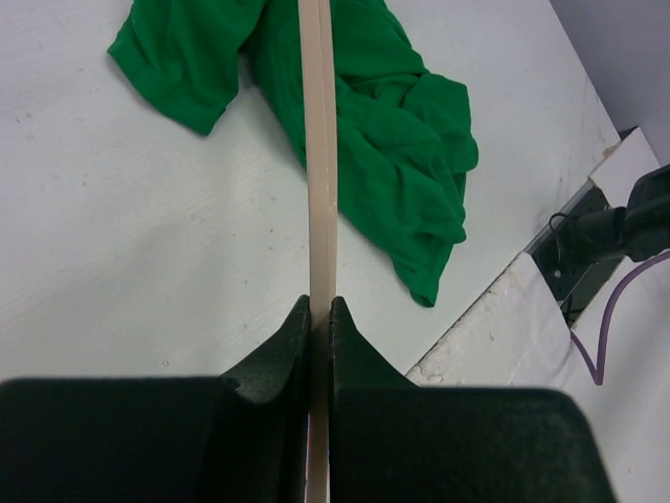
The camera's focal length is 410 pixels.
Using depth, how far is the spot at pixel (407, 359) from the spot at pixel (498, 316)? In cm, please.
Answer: about 13.3 cm
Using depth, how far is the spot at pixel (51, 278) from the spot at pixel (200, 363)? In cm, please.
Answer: about 11.9 cm
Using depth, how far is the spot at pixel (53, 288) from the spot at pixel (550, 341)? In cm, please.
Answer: about 51.3 cm
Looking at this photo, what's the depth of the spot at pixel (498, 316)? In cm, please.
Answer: about 46.4 cm
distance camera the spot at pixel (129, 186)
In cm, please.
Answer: about 31.1 cm
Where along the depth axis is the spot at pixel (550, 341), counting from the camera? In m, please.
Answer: about 0.499 m
